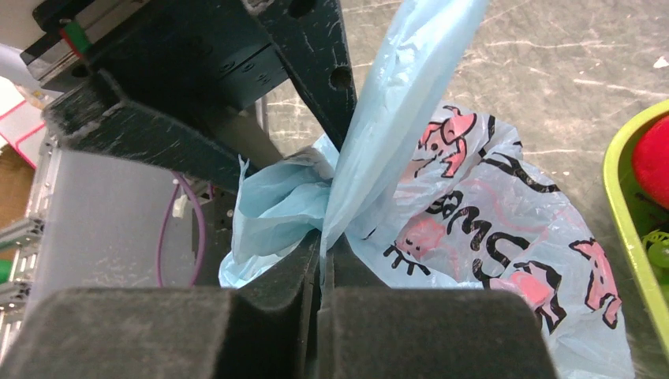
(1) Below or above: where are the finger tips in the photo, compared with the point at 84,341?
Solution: above
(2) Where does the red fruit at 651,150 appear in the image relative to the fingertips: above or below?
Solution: above
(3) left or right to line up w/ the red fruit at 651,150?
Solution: right
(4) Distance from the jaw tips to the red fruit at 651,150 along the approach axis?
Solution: roughly 8.5 cm
